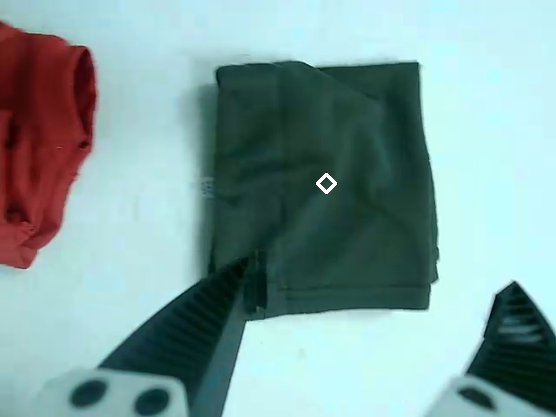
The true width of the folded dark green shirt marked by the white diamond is 152 mm.
